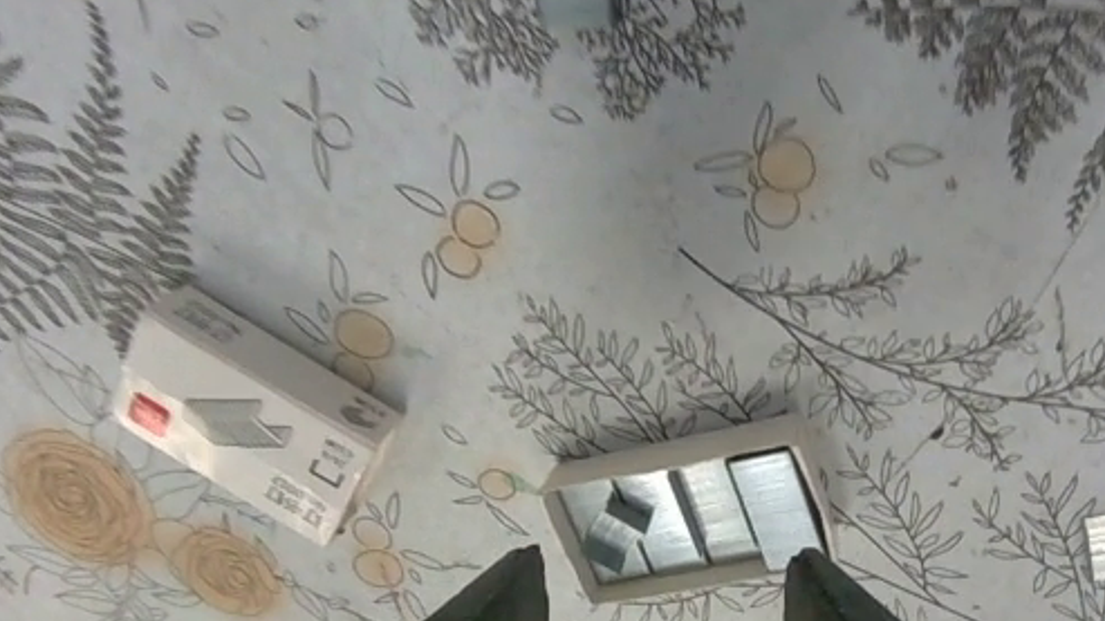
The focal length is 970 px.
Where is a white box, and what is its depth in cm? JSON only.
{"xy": [227, 397], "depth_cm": 19.9}
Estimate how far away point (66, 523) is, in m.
0.25
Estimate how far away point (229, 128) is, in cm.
18.9
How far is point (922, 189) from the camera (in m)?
0.17
